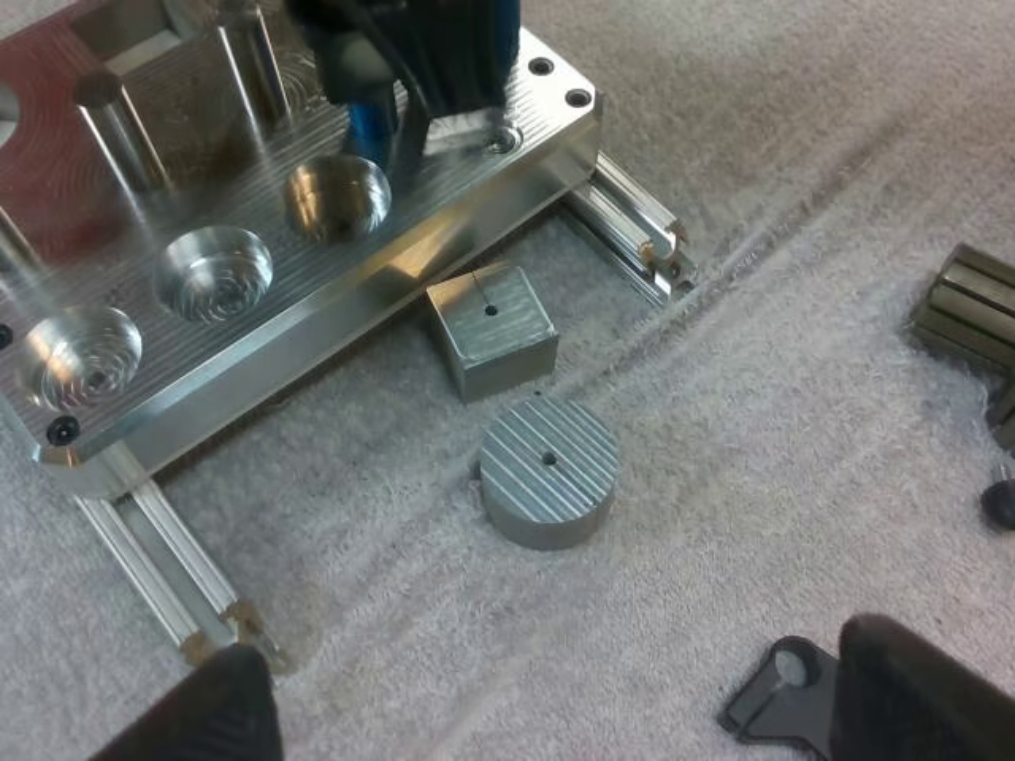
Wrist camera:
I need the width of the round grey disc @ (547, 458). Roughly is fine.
2 in
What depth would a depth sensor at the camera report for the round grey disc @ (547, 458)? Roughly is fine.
13 in
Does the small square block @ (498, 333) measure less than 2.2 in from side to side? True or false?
True
